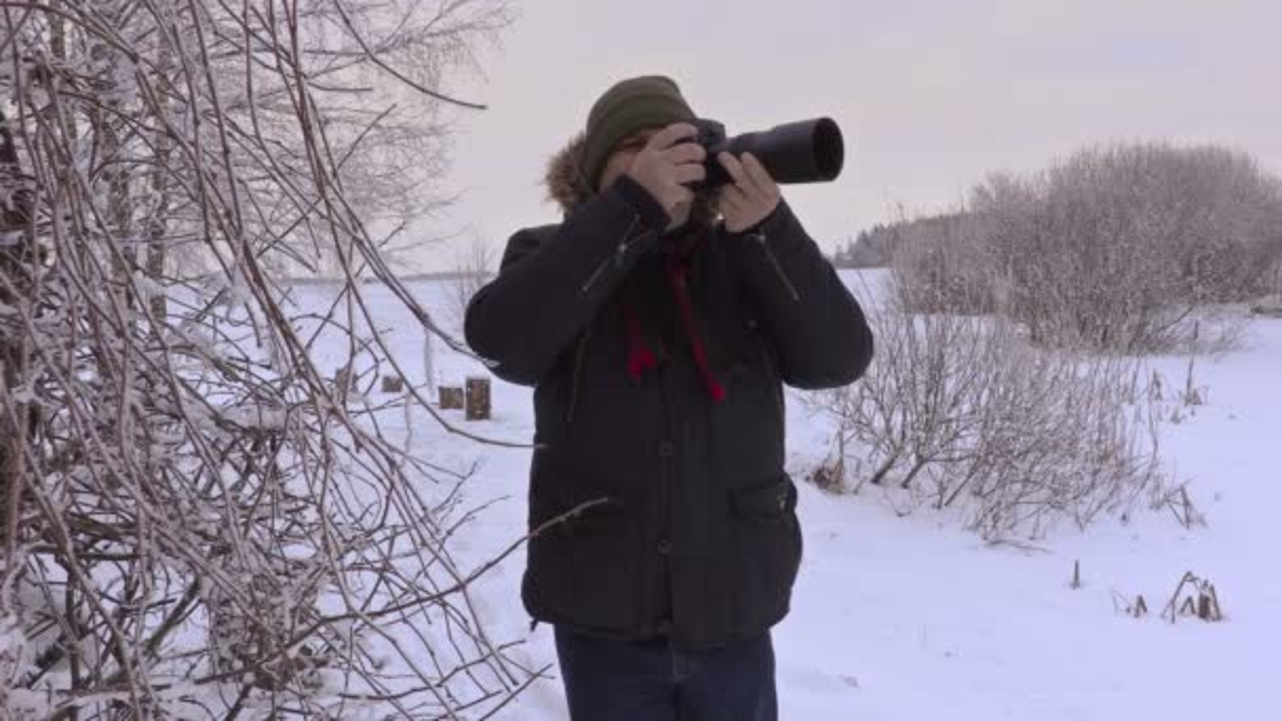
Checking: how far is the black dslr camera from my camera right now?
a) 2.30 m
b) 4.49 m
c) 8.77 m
a) 2.30 m
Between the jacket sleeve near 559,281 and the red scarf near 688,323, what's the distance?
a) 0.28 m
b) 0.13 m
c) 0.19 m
a) 0.28 m
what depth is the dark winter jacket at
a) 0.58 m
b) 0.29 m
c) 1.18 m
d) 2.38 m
d) 2.38 m
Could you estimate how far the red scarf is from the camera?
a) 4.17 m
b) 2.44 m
b) 2.44 m
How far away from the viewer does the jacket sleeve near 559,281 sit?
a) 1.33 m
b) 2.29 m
b) 2.29 m
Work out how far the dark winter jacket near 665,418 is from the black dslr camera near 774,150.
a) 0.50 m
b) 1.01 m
a) 0.50 m
